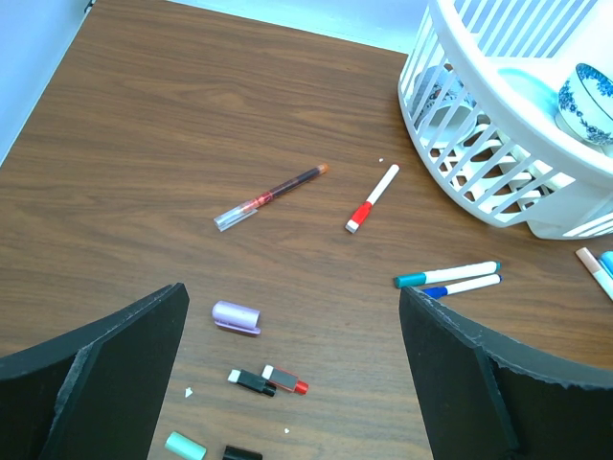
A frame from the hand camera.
<question>Does the teal cap near <414, 278> lie on the left-hand or right-hand side of the gripper?</question>
<answer>Right.</answer>
<question>Does the lilac cap near <233, 316> lie on the left-hand or right-hand side of the gripper?</question>
<answer>Left.</answer>
<question>Does the teal-capped marker near <482, 268> lie on the left-hand or right-hand side of the gripper?</question>
<answer>Right.</answer>
<question>How far should the end effector advance along its axis to be level with the lilac cap near <233, 316> (centimeters)? Roughly is fine.</question>
<answer>Around 8 cm to go.</answer>
